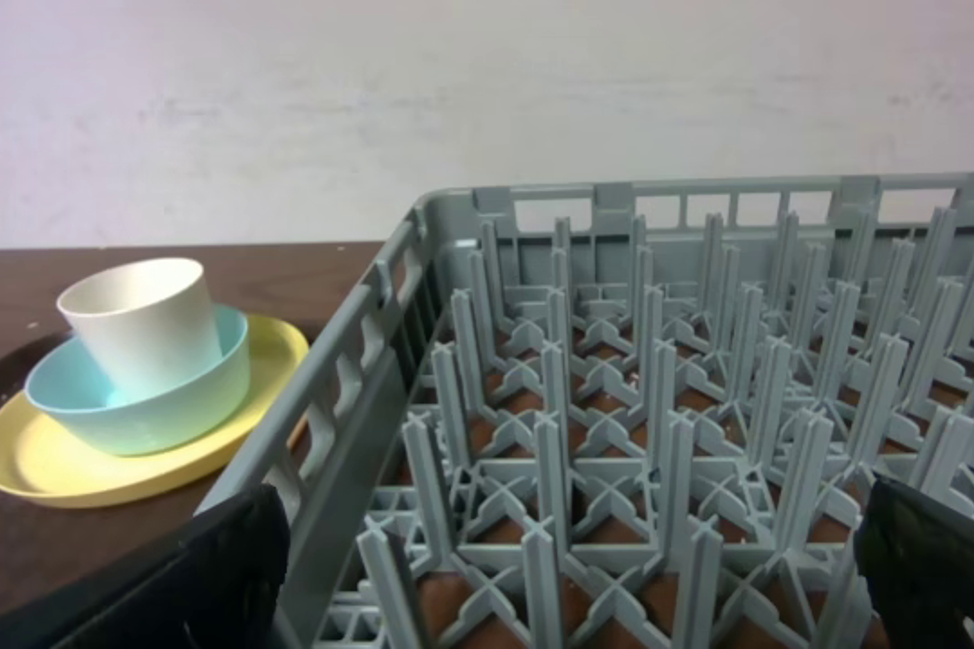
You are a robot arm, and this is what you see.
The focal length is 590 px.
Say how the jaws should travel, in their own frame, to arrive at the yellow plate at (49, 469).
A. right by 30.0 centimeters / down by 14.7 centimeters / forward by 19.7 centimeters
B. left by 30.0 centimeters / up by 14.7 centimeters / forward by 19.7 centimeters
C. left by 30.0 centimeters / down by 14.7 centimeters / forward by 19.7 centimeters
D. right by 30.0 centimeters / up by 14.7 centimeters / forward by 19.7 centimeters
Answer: C. left by 30.0 centimeters / down by 14.7 centimeters / forward by 19.7 centimeters
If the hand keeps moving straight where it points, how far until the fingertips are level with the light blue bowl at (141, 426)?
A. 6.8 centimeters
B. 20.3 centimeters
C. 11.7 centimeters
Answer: B. 20.3 centimeters
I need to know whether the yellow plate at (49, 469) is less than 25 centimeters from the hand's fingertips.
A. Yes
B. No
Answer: B. No
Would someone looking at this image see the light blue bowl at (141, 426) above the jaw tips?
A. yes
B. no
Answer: A. yes
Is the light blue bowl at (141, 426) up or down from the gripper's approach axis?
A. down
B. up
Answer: A. down
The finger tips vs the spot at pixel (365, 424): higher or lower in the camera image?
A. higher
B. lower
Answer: B. lower
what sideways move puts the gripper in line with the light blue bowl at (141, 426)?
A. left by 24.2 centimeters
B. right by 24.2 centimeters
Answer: A. left by 24.2 centimeters
